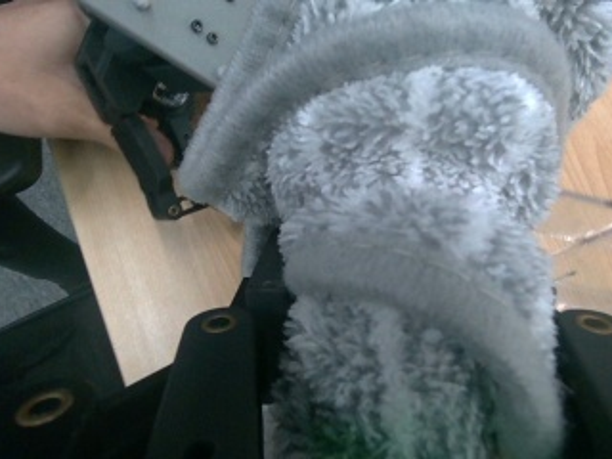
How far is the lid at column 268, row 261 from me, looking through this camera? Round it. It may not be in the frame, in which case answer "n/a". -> n/a
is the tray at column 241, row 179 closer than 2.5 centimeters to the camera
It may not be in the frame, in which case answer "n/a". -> n/a
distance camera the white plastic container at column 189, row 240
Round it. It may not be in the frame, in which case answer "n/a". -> n/a
